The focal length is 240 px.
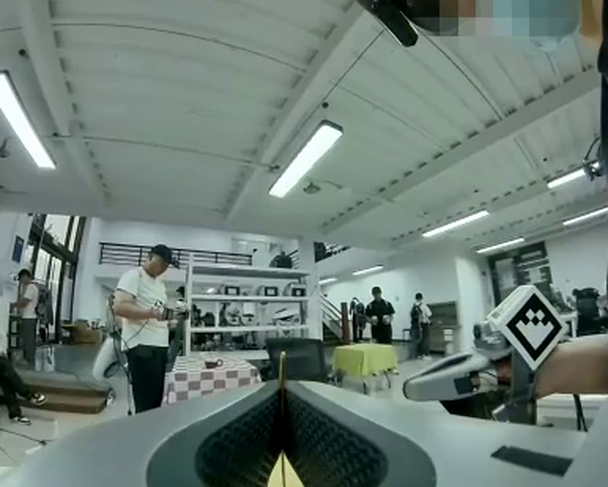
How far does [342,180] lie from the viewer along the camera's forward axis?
11.085ft

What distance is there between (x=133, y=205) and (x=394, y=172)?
3.961 metres

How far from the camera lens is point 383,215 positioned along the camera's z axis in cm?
451.2

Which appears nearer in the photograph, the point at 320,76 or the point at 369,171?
the point at 320,76

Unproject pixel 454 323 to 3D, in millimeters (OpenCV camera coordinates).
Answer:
(3465, 1748, 4802)

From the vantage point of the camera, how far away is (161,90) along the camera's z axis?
1.664 metres

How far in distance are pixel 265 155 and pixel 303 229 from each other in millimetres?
2414

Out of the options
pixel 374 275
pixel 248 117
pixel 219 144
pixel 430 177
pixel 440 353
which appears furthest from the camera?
pixel 374 275

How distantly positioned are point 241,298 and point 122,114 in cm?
268.1

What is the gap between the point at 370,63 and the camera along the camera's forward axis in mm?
1693

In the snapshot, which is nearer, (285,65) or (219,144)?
(285,65)

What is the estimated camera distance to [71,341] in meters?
4.578

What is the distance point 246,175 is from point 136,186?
5.478 feet

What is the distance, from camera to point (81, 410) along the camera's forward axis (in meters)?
1.593

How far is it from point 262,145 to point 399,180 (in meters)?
2.037

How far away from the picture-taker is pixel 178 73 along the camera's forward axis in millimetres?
1555

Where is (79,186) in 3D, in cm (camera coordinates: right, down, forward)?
(-322.1, -92.5, 256.9)

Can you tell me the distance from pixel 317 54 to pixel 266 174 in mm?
1712

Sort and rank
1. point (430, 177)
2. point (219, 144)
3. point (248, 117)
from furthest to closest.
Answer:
point (430, 177) > point (219, 144) > point (248, 117)

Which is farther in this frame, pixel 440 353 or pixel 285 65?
pixel 440 353

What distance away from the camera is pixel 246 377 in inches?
59.97

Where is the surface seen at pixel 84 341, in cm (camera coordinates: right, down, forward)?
(-655.6, 281.7, 498.0)

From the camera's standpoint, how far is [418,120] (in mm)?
2283
